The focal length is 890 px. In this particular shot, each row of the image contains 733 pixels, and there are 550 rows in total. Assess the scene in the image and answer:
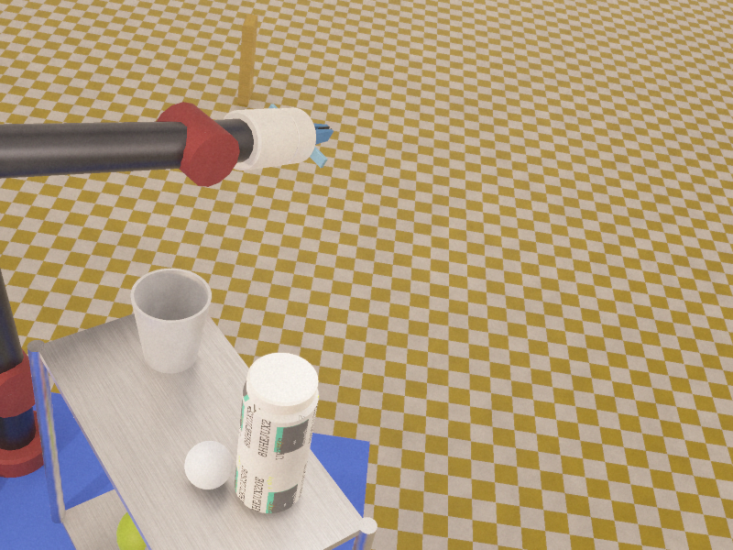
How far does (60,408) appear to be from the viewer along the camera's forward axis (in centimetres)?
123.1

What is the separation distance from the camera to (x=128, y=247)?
241.2 cm

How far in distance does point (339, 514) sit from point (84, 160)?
441 mm

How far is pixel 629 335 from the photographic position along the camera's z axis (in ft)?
8.040

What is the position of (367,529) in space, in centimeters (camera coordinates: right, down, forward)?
(0.1, 22.9, 80.5)

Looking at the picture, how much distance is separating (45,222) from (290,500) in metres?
1.864

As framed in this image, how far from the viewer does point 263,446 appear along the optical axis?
0.735m

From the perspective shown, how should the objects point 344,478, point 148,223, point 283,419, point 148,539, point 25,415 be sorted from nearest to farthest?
point 283,419 → point 148,539 → point 25,415 → point 344,478 → point 148,223

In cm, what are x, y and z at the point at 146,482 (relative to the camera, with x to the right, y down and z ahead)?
(-19.9, 18.7, 80.7)

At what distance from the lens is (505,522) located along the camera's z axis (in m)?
1.933

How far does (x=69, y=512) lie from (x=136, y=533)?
0.407 ft

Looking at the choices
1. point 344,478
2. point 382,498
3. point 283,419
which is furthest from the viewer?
point 382,498

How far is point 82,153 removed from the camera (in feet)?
3.005

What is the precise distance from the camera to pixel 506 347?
2.342 metres

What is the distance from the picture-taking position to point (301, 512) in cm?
80.8

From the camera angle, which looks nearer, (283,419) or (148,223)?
(283,419)

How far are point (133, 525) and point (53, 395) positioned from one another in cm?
29.3

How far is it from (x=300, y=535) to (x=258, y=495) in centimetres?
5.3

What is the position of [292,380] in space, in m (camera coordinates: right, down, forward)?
(-0.060, 0.085, 0.722)

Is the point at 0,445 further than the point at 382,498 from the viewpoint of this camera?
No

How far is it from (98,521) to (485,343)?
1.403 metres

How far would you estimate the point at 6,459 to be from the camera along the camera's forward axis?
1117mm

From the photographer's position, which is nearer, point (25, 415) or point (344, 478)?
point (25, 415)
